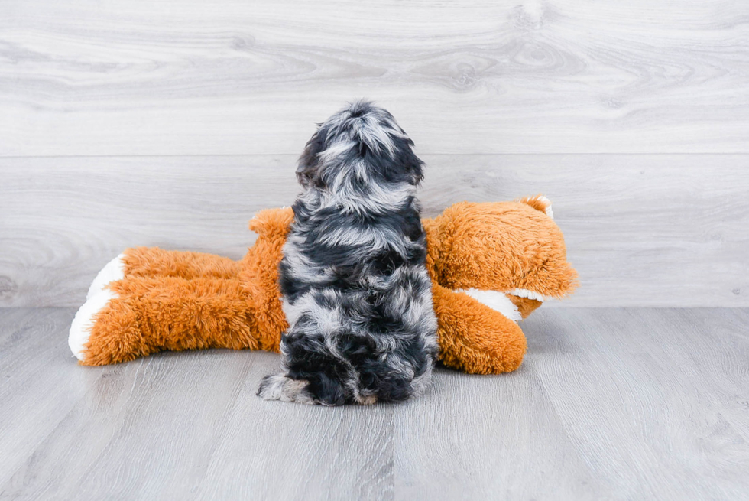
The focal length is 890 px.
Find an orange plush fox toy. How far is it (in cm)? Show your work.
Position in the image: (252, 314)
Opposite edges: (76, 314), (573, 272)
Size in the image = √((573 − 76)² + (314 − 272)²) = 499 px
Real size ≈ 54.5 cm
Depth = focal length × real size / size in the image = 890 × 54.5 / 499 = 97.2 cm
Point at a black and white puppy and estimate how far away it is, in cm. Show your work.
Position in the image: (356, 268)
Opposite edges: (349, 401), (363, 101)
Size in the image = √((363 − 349)² + (401 − 101)²) = 300 px
Real size ≈ 29.6 cm
Depth = focal length × real size / size in the image = 890 × 29.6 / 300 = 87.8 cm
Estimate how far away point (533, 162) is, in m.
1.110
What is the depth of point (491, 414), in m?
0.857
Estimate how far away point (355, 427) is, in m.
0.830
